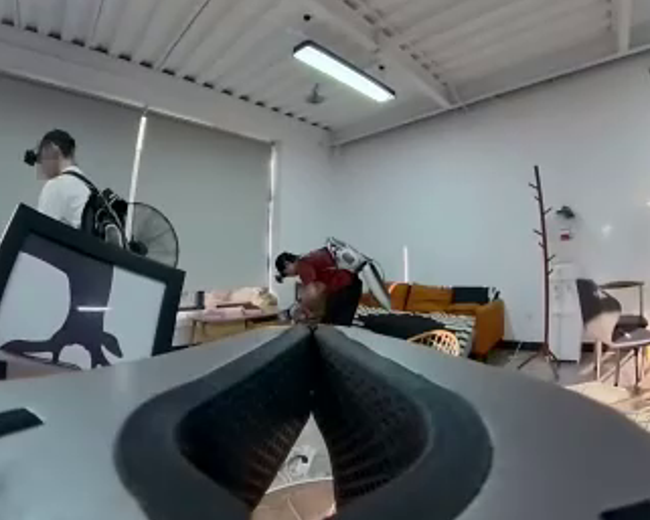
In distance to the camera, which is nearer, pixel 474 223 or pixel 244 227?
pixel 474 223

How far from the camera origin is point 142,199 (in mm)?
2878

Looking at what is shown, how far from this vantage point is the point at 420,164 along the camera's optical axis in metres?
3.59

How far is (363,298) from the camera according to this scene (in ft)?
13.03

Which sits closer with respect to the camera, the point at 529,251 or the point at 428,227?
the point at 529,251

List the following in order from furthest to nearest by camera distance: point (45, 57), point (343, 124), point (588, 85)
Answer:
1. point (343, 124)
2. point (588, 85)
3. point (45, 57)

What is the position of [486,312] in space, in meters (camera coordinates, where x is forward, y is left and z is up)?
(2.757, -1.490, -0.540)

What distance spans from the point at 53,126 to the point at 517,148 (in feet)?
15.53

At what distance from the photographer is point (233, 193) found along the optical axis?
11.857 feet

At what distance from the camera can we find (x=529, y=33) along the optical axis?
1928 mm

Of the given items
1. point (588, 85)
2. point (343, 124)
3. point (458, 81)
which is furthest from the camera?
point (343, 124)

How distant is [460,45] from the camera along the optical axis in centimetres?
220.3

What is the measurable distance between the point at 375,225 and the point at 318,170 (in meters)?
1.17

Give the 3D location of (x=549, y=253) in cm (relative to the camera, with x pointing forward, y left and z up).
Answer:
(261.4, -213.1, -4.7)

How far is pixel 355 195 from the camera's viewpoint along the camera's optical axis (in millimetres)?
4271

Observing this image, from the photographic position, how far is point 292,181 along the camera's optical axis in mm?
4046

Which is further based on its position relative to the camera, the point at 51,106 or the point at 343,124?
the point at 343,124

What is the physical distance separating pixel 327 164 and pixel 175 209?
231.2 centimetres

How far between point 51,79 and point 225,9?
1.88 metres

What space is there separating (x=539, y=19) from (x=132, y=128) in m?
4.07

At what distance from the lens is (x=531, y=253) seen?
2.78 meters

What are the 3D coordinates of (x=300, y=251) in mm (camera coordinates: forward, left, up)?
(4197, 328, 104)

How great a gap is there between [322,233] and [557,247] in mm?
2920
